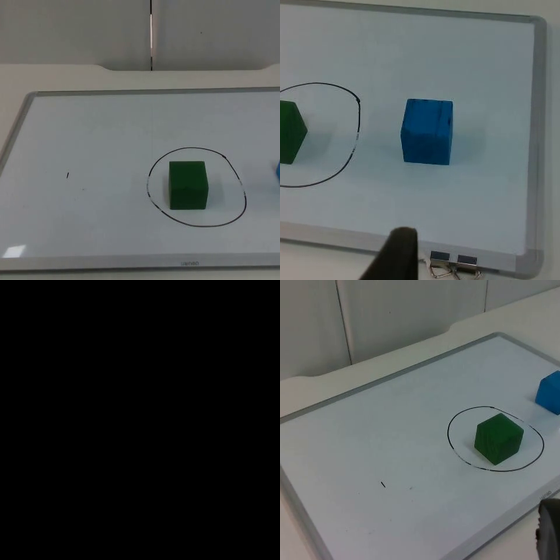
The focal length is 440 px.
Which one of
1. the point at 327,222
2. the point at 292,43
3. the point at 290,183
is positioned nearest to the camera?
the point at 327,222

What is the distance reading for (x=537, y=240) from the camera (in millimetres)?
407

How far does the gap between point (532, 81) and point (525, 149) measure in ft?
0.36

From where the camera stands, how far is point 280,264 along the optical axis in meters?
0.41

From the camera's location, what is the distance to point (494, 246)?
1.325 feet

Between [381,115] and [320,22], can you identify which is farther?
[320,22]

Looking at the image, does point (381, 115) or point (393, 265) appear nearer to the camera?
point (393, 265)

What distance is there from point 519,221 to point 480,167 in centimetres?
7.3

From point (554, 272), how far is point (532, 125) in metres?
0.17

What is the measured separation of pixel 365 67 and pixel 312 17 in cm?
14.4

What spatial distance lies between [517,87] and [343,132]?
21.8 cm

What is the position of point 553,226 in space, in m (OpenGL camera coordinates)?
(0.128, -0.083, -0.418)

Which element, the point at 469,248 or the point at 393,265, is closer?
the point at 393,265

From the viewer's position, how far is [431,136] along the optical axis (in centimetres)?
42.9

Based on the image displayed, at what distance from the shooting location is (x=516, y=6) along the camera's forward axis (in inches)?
25.88

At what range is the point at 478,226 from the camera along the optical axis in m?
0.42

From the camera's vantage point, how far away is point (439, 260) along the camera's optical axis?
0.39 m

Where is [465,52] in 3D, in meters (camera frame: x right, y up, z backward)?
(0.060, 0.118, -0.587)

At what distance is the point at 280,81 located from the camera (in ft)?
1.86

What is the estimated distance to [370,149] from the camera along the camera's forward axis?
486 mm

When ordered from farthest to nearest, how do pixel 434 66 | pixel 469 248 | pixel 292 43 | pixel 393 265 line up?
1. pixel 292 43
2. pixel 434 66
3. pixel 469 248
4. pixel 393 265

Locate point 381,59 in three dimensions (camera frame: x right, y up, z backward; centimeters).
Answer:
(-5.1, 10.7, -58.6)

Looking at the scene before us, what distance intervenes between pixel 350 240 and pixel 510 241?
14.9 cm
